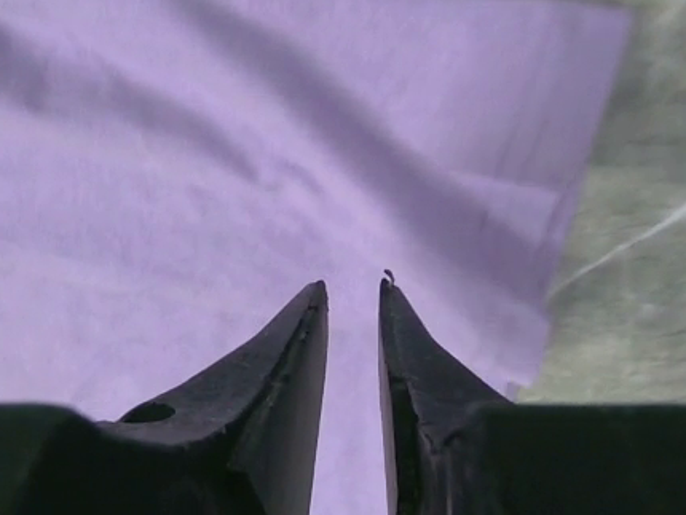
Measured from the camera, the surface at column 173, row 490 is 5.0cm away.
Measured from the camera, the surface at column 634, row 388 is 22.5cm away.
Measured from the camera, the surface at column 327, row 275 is 21.9cm away.
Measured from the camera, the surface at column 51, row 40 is 18.6cm away.
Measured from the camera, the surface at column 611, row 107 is 16.9cm away.
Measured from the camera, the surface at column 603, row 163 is 17.8cm away.
